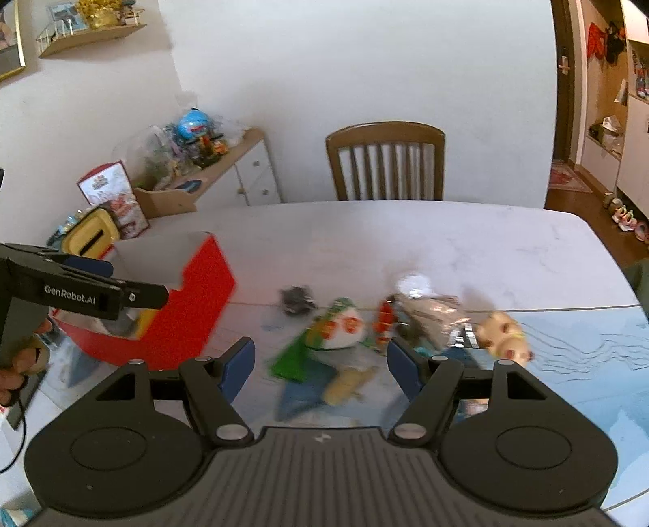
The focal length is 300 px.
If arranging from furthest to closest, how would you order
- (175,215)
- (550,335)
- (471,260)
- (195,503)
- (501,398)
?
1. (175,215)
2. (471,260)
3. (550,335)
4. (501,398)
5. (195,503)

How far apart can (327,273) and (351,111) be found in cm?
86.3

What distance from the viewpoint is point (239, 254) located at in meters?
0.558

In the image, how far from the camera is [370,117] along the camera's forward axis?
106.2 cm

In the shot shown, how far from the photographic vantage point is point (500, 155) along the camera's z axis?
1.018m

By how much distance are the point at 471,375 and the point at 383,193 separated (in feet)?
3.749

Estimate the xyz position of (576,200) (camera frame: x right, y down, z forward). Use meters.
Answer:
(1.959, -0.532, 1.672)

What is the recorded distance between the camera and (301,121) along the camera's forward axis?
1.126 m

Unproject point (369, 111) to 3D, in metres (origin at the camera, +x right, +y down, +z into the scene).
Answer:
(0.186, -0.609, 1.048)

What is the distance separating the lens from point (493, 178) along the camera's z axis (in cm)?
109.6

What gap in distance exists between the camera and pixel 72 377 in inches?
14.98

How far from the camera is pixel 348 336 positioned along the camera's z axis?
336mm

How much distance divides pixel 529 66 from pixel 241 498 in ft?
4.370

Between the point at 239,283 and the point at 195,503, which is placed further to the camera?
the point at 239,283

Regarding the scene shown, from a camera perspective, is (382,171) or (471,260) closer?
(471,260)

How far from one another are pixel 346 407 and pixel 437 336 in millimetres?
122

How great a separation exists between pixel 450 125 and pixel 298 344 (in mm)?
1052

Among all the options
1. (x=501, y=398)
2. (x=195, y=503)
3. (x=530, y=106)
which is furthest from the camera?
(x=530, y=106)

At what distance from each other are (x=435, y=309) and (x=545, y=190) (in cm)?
120.2

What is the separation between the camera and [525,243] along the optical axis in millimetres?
434

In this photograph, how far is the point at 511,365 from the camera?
0.078m

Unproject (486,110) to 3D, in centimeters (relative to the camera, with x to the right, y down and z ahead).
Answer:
(63.5, -61.0, 92.2)
